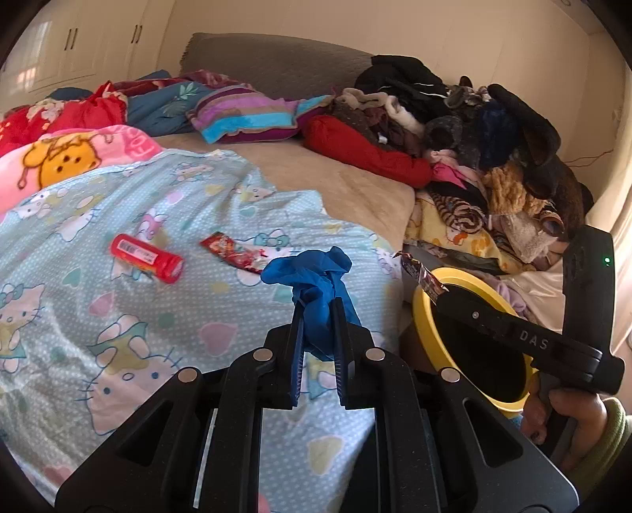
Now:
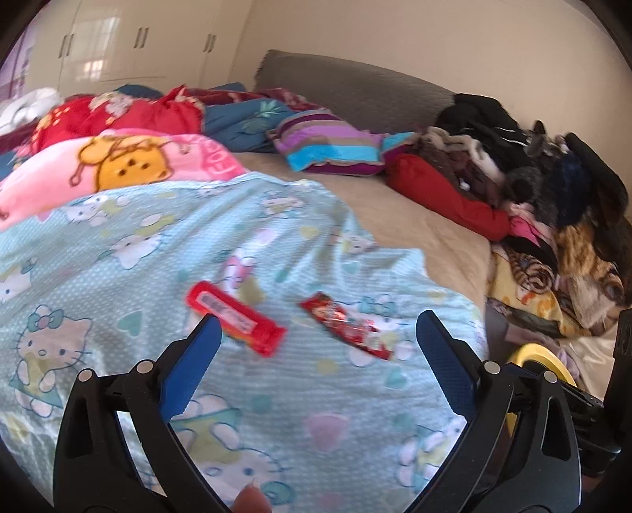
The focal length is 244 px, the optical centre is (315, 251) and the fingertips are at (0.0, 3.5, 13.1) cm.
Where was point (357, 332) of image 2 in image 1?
[246, 258]
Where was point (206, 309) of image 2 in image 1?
[123, 252]
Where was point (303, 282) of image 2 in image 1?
[205, 227]
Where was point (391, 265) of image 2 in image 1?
[285, 205]
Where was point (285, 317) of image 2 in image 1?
[186, 252]
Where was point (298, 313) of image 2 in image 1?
[199, 250]
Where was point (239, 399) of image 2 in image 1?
[150, 318]
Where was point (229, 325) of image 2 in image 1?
[138, 260]
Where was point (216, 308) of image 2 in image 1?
[130, 250]
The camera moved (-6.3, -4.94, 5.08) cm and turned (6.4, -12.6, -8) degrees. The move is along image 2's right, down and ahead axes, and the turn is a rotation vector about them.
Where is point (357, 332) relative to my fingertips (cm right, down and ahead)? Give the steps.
Same point in image 1: (246, 258)
Lens distortion: too large to triangulate
Estimated depth ≈ 23.2 cm
Right of the camera ≈ 4.2 cm
Down from the camera ≈ 8.0 cm
Offset = (right, down, depth) − fingertips = (4.2, 8.0, 23.2) − (0.0, 3.5, 13.1) = (4.2, 4.5, 10.1) cm
Would the fingertips close on that exact spot? no
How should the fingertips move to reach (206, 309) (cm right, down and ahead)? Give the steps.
Same point in image 1: (123, 252)
Lens distortion: too large to triangulate
Estimated depth ≈ 19.2 cm
Right of the camera ≈ -9.4 cm
Down from the camera ≈ 5.0 cm
Offset = (right, down, depth) − fingertips = (-9.4, 5.0, 19.2) − (0.0, 3.5, 13.1) = (-9.4, 1.5, 6.1) cm
Would the fingertips close on that exact spot? no
